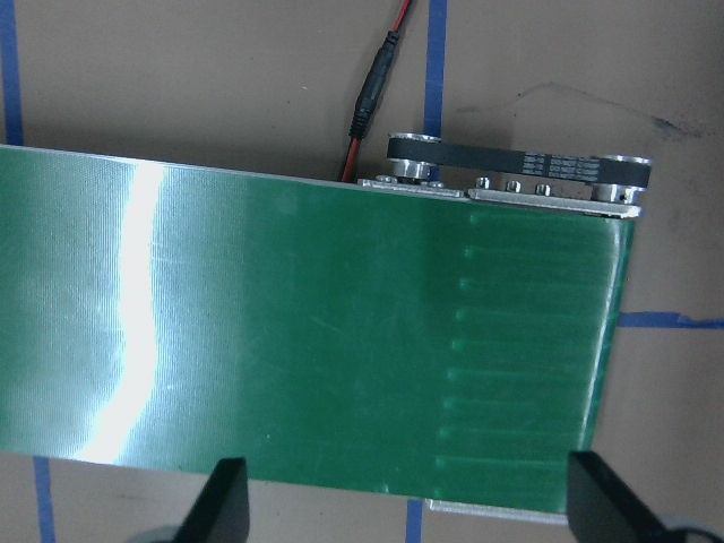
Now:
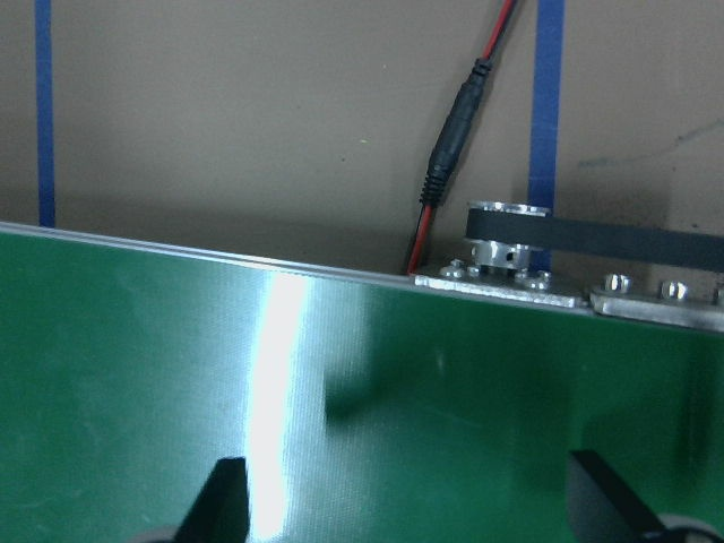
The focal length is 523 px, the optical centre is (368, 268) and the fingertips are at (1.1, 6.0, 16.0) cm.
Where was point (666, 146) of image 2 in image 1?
[511, 100]
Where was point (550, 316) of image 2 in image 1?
[445, 202]
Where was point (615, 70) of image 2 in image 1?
[480, 46]
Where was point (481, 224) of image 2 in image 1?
[398, 148]
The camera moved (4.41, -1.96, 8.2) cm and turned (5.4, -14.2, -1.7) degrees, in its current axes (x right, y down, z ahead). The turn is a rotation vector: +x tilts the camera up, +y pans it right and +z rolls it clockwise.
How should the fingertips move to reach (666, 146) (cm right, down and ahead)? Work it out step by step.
Match in image 1: (511, 100)
Lens distortion: small
With the camera's turn undone = (511, 100) rotated by (-5.4, 14.2, 1.7) degrees = (662, 145)
Disparity in x = 662 - 666 = -4 px, too small to triangulate
Depth by eye ~ 19.4 cm
Right of the camera = (x - centre x) * depth / focal length = (666 - 368) * 19.4 / 523 = 11.1 cm
Down from the camera = (y - centre y) * depth / focal length = (146 - 268) * 19.4 / 523 = -4.5 cm
From the fingertips = (right, down, depth) - fingertips = (11.1, -4.5, 19.4) - (1.1, 6.0, 16.0) = (10.0, -10.5, 3.4) cm
Between the fingers? no
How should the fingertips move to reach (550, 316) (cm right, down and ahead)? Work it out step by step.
Match in image 1: (445, 202)
Lens distortion: small
With the camera's turn undone = (445, 202) rotated by (-5.4, 14.2, 1.7) degrees = (586, 253)
Disparity in y = 253 - 316 = -63 px
Pixels from centre = 253 - 268 = -15 px
Depth = (focal length * move down - pixels from centre * move ahead) / disparity = (523 * (-1.96) - (-15) * 8.2) / (-63) = (-1025.08 - (-123)) / (-63) = -902.08 / (-63) = 14.3 cm
Right of the camera = (x - centre x) * depth / focal length = (550 - 368) * 14.3 / 523 = 5.0 cm
Down from the camera = (y - centre y) * depth / focal length = (316 - 268) * 14.3 / 523 = 1.3 cm
From the fingertips = (right, down, depth) - fingertips = (5.0, 1.3, 14.3) - (1.1, 6.0, 16.0) = (3.9, -4.7, -1.7) cm
Between the fingers? no
